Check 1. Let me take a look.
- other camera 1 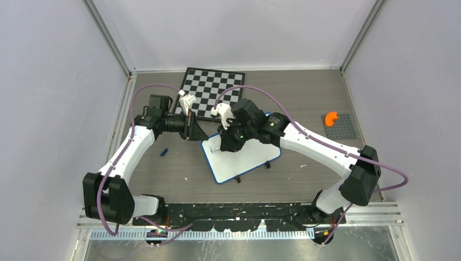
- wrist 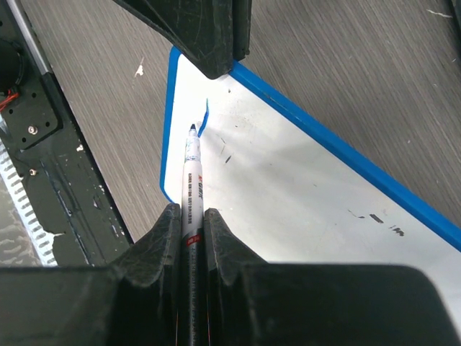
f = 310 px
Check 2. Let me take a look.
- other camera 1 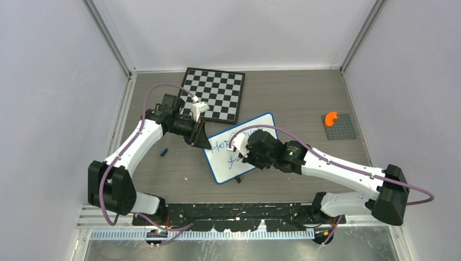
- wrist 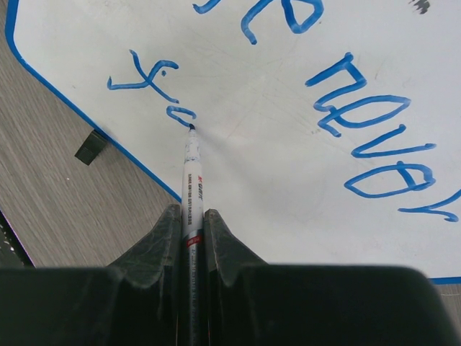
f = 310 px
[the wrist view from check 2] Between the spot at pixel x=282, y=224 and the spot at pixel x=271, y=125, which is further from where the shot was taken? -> spot at pixel x=282, y=224
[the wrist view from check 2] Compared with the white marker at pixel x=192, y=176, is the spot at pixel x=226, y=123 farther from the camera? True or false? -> True
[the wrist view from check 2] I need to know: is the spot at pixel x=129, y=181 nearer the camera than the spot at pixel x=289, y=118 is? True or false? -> False
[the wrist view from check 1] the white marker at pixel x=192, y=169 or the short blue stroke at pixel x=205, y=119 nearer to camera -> white marker
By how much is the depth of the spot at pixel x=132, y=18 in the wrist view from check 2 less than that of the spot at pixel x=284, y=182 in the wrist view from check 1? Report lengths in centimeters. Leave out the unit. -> 2.7
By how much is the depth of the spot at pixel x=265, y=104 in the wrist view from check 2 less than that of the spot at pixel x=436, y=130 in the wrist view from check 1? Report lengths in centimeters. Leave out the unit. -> 14.4
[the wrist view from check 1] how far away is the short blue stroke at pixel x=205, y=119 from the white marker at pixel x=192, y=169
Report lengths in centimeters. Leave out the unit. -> 4.1
